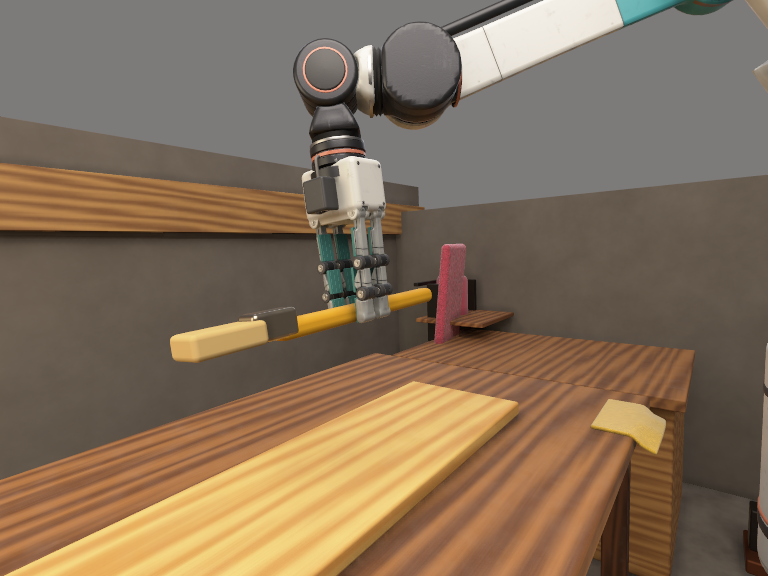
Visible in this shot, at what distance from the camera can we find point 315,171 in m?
0.46

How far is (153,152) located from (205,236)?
37.6 cm

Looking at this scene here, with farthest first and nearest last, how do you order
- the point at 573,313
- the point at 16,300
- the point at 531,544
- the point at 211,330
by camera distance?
1. the point at 573,313
2. the point at 16,300
3. the point at 531,544
4. the point at 211,330

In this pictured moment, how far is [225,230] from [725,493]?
252.8 cm

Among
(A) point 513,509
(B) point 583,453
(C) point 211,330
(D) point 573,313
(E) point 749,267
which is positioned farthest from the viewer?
(D) point 573,313

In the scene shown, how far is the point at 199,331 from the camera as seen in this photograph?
1.120ft

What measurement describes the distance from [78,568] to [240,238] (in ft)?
5.30

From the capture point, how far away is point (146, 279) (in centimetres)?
163.6

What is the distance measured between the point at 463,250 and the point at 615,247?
0.74 metres

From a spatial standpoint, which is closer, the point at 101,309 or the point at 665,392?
the point at 665,392

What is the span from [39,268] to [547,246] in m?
2.22

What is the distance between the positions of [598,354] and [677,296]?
499mm

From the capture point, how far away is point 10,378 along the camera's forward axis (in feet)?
4.35

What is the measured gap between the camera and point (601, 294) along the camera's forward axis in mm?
2141

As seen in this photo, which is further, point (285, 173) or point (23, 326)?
point (285, 173)

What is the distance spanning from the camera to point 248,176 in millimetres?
1978

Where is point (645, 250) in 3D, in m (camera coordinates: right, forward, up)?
(1.247, 2.005, 0.179)

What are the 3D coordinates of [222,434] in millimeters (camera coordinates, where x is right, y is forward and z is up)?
(-336, 875, -305)

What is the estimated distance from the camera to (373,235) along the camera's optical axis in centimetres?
47.6

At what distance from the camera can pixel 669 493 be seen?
1.36m

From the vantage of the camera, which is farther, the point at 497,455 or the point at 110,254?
the point at 110,254

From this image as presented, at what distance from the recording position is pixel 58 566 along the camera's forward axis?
472 mm

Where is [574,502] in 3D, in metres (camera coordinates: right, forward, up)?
(0.273, 0.604, -0.308)
